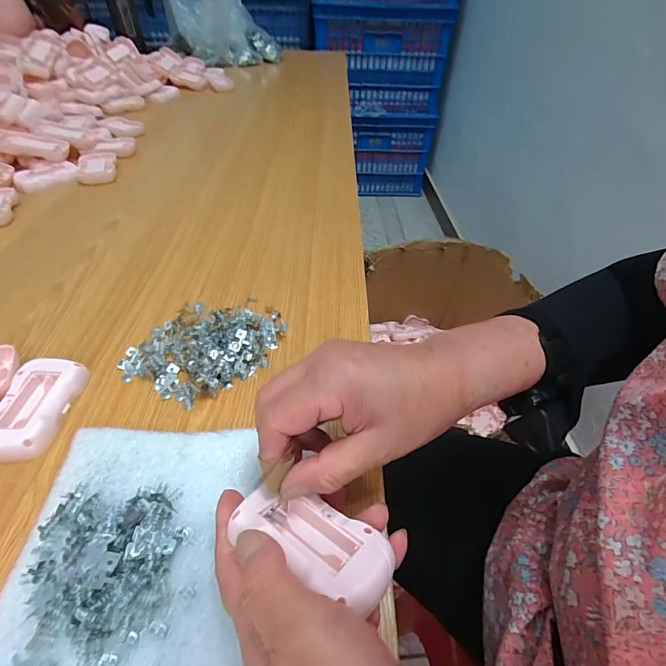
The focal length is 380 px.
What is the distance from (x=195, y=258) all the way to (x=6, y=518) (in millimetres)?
309

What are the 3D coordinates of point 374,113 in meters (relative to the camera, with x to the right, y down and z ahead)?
(0.194, -1.003, 1.696)

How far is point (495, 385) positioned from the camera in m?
0.235

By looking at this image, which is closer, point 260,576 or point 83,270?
point 260,576

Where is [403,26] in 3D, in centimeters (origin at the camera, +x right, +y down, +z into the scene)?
(25.6, -109.6, 132.1)

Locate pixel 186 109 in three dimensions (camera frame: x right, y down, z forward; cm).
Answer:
(-35.9, -55.4, 93.5)

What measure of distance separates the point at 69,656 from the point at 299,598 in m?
0.145

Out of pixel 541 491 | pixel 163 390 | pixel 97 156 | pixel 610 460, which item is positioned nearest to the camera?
pixel 610 460

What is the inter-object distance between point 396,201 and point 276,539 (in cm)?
211.2

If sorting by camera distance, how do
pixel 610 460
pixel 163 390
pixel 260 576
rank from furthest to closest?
pixel 163 390 > pixel 610 460 > pixel 260 576

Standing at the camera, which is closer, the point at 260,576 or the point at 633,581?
the point at 260,576

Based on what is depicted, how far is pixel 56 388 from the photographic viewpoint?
1.033 feet

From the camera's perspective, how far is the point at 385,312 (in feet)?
4.040

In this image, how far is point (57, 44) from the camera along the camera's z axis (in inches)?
33.91

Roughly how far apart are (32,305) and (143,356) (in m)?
0.160

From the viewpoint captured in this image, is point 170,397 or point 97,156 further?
point 97,156

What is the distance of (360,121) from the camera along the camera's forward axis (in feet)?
5.602

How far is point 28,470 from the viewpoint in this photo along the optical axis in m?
0.282

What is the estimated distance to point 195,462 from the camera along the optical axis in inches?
10.99

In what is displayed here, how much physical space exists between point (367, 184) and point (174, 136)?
4.189 feet

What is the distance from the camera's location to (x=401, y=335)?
1.133m

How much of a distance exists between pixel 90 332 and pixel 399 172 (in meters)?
1.941

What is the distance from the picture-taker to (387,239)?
189.9 cm
